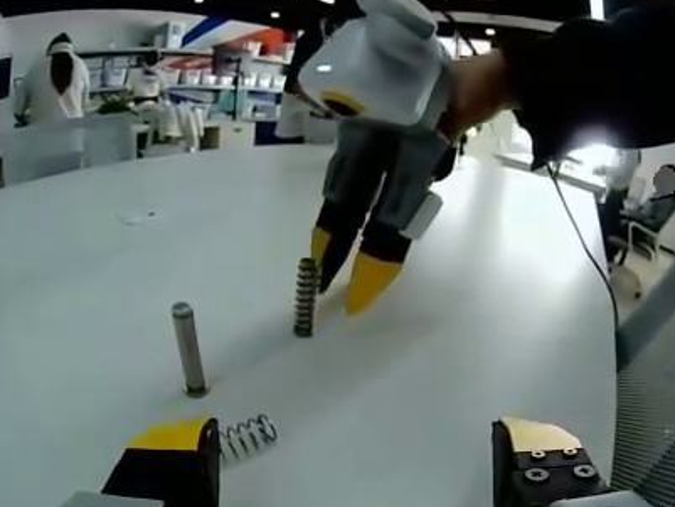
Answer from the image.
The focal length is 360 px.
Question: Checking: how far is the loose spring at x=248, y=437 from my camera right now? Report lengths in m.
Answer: 0.165

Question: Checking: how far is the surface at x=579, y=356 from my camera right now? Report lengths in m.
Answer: 0.253

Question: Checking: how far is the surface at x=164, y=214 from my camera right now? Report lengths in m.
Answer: 0.495

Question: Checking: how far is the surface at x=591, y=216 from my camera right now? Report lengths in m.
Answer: 0.888

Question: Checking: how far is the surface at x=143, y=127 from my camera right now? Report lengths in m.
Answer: 2.235

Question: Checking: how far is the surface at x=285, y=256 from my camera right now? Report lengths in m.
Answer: 0.388

